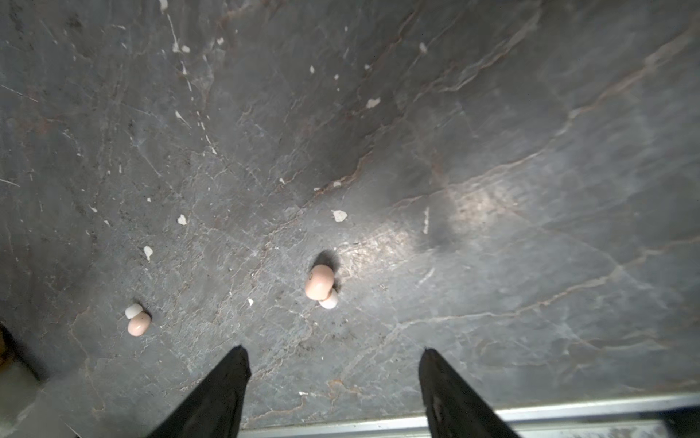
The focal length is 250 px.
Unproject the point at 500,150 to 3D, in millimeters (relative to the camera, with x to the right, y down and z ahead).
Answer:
(71, -28, 105)

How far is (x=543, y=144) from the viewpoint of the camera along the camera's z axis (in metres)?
0.101

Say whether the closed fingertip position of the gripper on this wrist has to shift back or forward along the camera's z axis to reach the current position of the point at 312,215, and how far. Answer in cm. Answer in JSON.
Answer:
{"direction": "forward", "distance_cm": 4.7}

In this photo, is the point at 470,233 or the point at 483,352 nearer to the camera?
the point at 470,233

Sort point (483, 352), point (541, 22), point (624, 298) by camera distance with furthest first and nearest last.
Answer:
1. point (483, 352)
2. point (624, 298)
3. point (541, 22)

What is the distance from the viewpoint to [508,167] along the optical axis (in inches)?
4.21

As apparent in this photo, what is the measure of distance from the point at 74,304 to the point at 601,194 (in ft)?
1.387

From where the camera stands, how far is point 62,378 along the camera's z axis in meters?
0.348

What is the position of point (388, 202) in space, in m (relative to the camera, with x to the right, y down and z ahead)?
(0.028, -0.008, 0.127)

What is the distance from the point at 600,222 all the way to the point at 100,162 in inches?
11.32

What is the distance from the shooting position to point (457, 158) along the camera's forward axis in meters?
0.111

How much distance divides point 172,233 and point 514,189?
0.687 ft

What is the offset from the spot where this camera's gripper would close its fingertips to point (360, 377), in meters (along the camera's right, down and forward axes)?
(0.020, 0.058, 0.087)

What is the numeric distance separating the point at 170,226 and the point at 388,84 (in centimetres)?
16.6

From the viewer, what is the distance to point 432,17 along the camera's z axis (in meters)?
0.095

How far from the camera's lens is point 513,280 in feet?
0.409

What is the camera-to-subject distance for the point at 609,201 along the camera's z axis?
4.02 inches

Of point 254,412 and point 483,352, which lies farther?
point 254,412

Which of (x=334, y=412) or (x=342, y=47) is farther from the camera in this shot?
(x=334, y=412)

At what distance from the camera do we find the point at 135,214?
0.589ft

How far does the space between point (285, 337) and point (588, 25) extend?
0.715 feet

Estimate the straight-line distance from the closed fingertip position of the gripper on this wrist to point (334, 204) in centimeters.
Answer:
7.1

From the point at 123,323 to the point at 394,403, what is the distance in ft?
0.863

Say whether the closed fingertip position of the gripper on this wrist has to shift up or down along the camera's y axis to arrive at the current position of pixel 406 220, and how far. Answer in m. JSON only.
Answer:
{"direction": "up", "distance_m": 0.050}

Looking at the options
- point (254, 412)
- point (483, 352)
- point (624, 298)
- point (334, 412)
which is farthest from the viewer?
point (254, 412)

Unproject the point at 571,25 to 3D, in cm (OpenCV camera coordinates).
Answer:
(8.3, -6.4, 8.6)

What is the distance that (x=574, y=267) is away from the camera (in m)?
0.115
